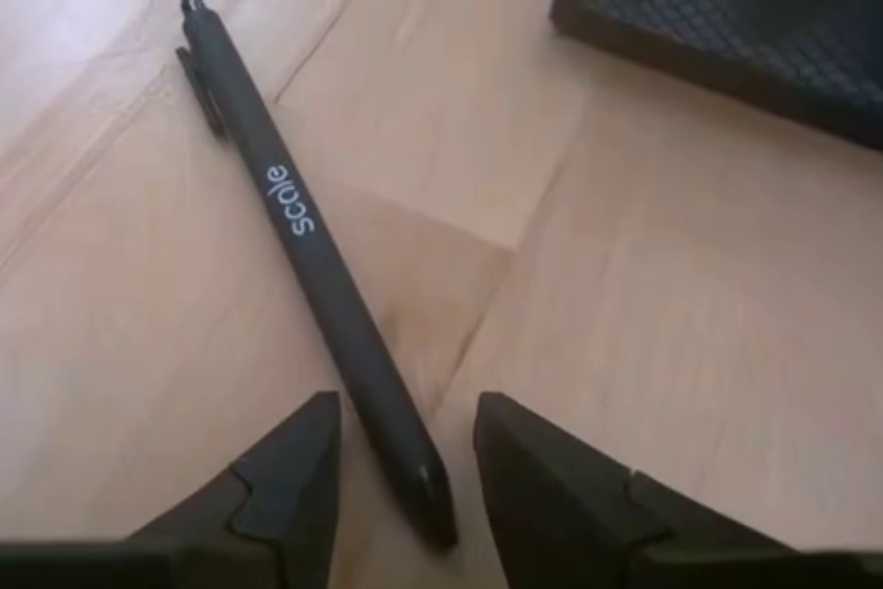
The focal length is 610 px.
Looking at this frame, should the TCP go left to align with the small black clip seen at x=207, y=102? yes
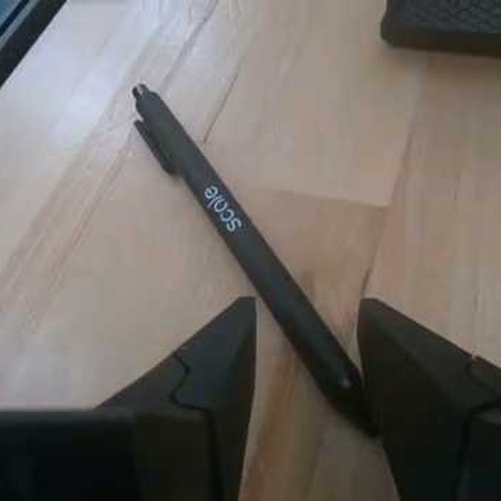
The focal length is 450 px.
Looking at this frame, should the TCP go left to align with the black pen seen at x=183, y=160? yes
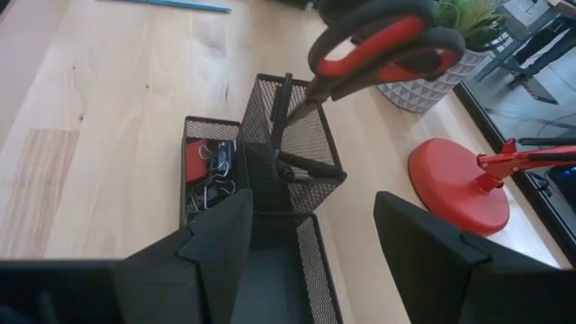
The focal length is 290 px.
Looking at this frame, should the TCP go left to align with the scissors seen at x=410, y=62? no
